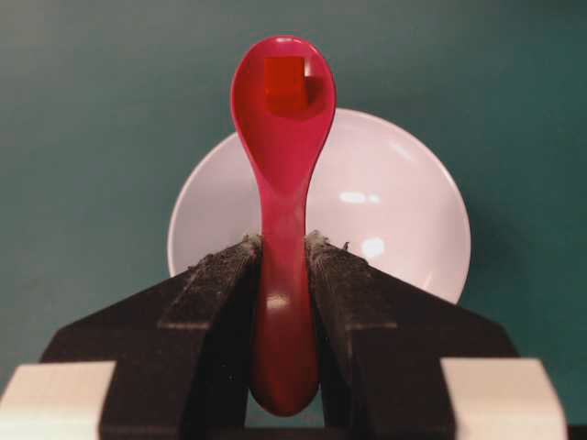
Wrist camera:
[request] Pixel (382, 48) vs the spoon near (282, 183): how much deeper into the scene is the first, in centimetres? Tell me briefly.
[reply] Something like 27.6 centimetres.
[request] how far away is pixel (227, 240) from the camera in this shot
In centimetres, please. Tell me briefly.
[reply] That's 34.7 centimetres.
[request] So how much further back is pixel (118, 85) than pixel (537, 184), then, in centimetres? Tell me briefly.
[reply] Approximately 6.6 centimetres.
